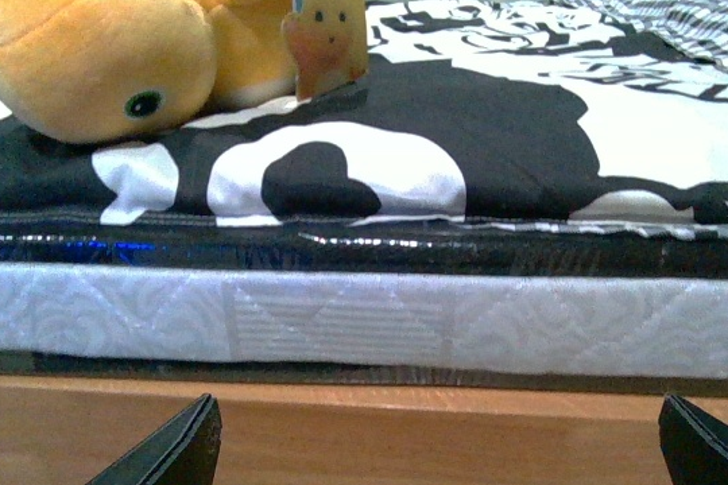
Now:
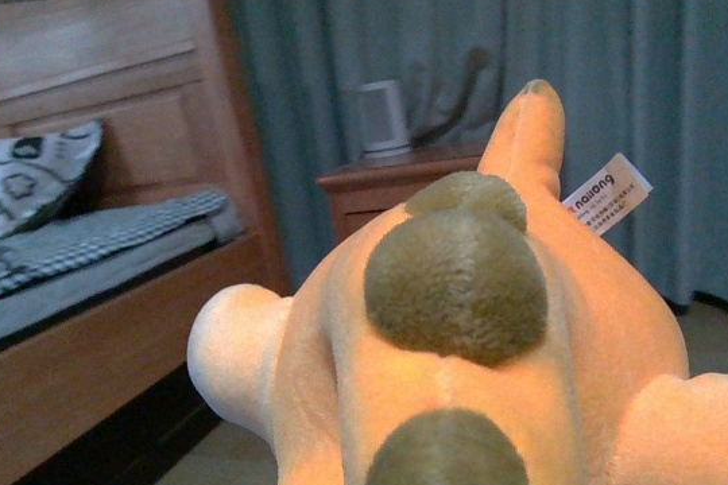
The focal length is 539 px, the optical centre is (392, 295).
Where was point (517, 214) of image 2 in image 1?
moved
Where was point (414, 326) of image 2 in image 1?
moved
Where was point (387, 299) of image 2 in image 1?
moved
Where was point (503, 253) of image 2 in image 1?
moved
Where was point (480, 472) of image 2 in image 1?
moved
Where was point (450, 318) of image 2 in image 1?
moved
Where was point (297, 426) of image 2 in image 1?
moved
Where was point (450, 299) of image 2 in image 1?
moved
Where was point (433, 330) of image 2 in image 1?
moved
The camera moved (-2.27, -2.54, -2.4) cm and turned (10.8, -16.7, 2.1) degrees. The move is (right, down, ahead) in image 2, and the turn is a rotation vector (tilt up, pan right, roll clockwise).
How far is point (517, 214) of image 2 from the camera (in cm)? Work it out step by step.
Match in image 1: it moved, so can't triangulate
Depth ≈ 8.4 cm
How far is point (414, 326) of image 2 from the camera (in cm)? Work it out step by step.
Match in image 1: it moved, so can't triangulate
Depth ≈ 6.5 cm
